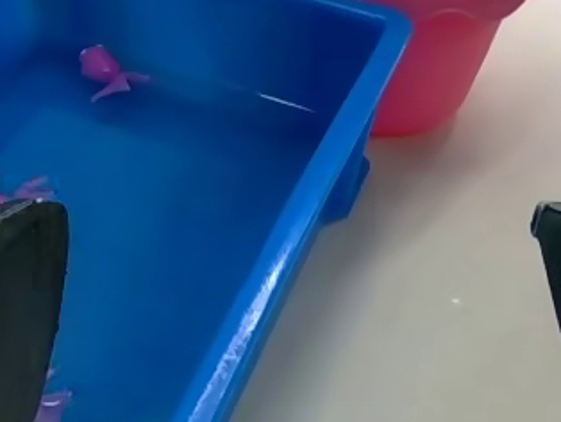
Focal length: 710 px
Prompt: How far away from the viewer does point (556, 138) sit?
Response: 16 inches

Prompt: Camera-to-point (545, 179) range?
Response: 14 inches

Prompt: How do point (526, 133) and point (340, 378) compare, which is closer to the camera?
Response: point (340, 378)

